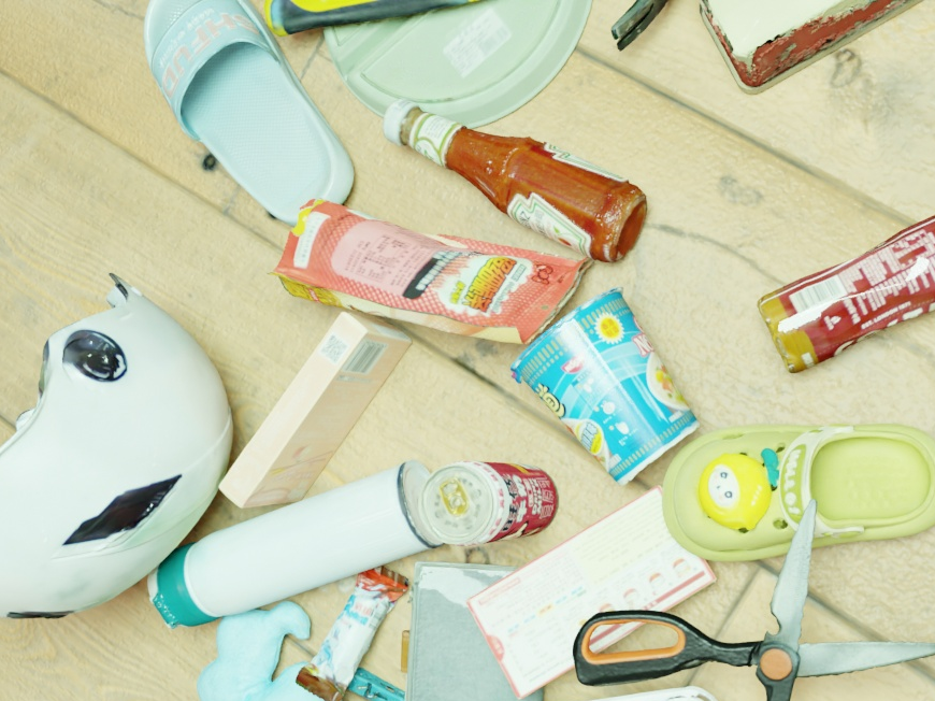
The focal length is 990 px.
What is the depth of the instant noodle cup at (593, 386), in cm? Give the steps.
Endpoints: (556, 322), (661, 455)
True span ≈ 11.6 cm
Span in pixels = √((661 − 556)² + (455 − 322)²) = 169 px
Depth = focal length × true span ÷ span in pixels = 990 × 11.6 ÷ 169 = 68.0 cm
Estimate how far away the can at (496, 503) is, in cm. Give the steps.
Endpoints: (418, 503), (557, 503)
True span ≈ 9.3 cm
Span in pixels = 557 − 418 = 139 px
Depth = focal length × true span ÷ span in pixels = 990 × 9.3 ÷ 139 = 66.2 cm
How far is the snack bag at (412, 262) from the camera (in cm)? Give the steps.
Endpoints: (286, 242), (564, 305)
True span ≈ 20.4 cm
Span in pixels = √((564 − 286)² + (305 − 242)²) = 285 px
Depth = focal length × true span ÷ span in pixels = 990 × 20.4 ÷ 285 = 70.9 cm
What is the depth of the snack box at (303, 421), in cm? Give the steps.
Endpoints: (381, 321), (247, 508)
True span ≈ 16.9 cm
Span in pixels = √((381 − 247)² + (508 − 321)²) = 230 px
Depth = focal length × true span ÷ span in pixels = 990 × 16.9 ÷ 230 = 72.7 cm
